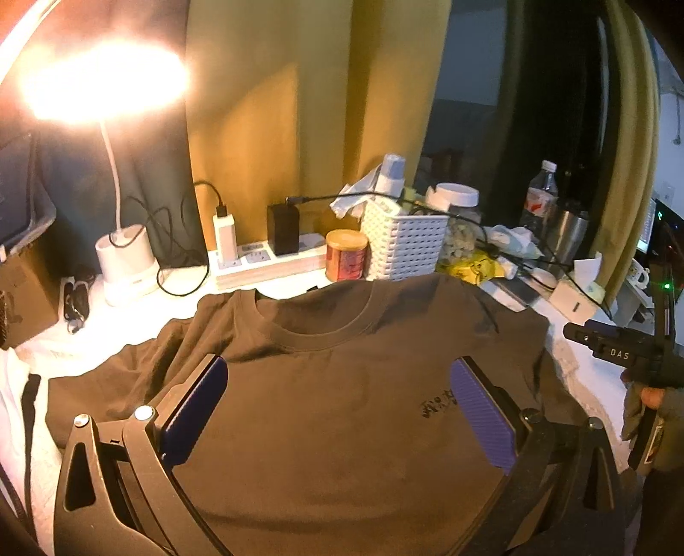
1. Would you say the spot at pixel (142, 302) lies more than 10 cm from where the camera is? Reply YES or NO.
YES
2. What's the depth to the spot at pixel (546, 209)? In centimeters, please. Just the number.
40.4
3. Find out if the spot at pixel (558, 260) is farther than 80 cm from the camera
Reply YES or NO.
NO
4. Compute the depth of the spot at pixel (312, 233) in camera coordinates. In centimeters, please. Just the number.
43.1
